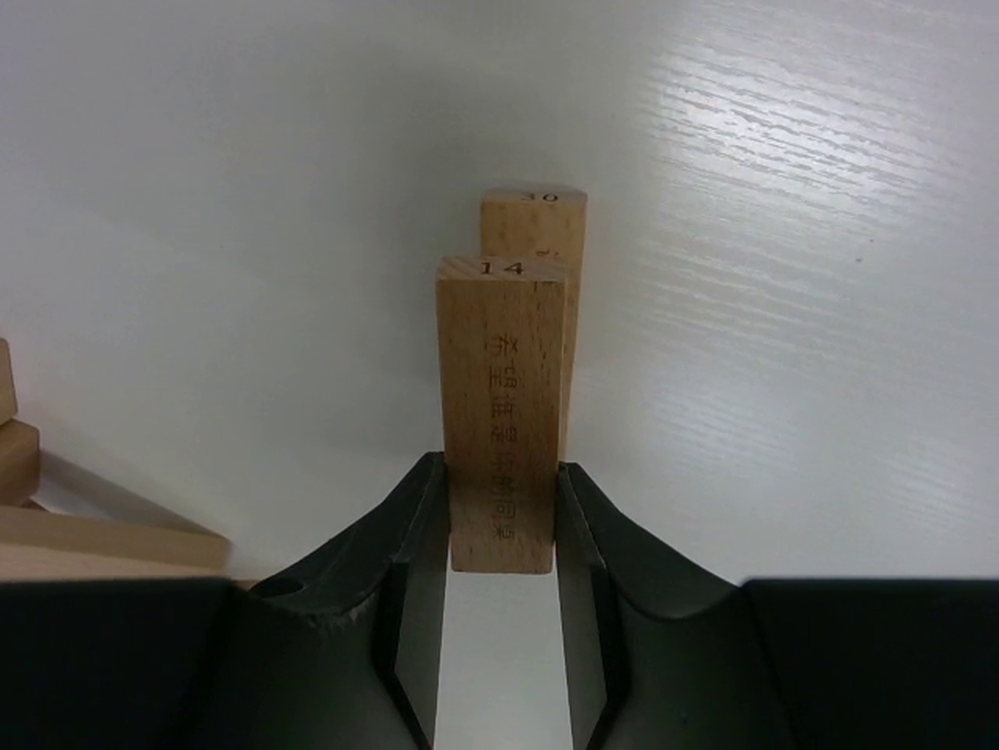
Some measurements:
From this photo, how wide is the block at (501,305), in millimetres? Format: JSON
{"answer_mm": 24}
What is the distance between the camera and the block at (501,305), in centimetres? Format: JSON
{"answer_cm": 11.5}
